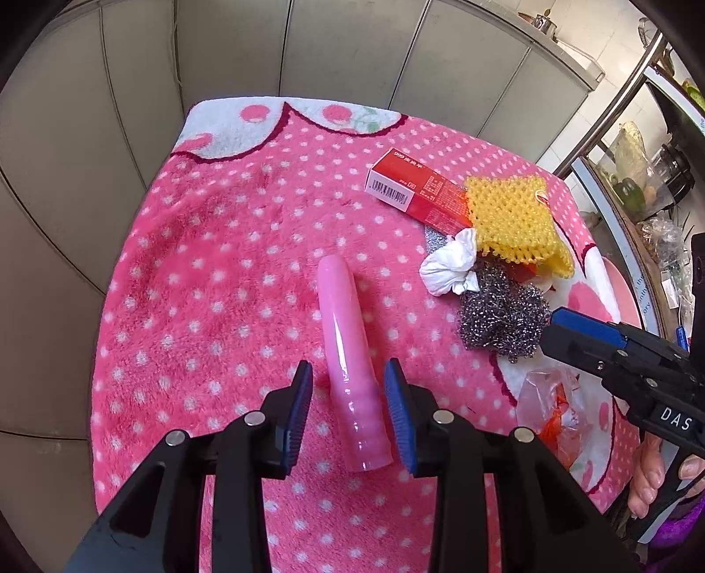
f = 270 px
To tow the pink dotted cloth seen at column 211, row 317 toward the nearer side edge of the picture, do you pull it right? no
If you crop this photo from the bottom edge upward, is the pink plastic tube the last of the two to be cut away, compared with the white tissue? no
